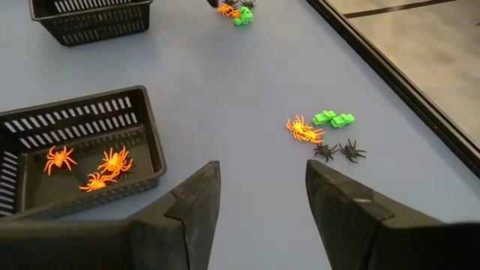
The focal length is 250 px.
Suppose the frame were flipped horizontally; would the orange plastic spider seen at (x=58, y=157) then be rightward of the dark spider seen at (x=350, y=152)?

yes

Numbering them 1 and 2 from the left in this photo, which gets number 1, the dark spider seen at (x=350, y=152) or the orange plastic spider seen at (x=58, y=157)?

the orange plastic spider

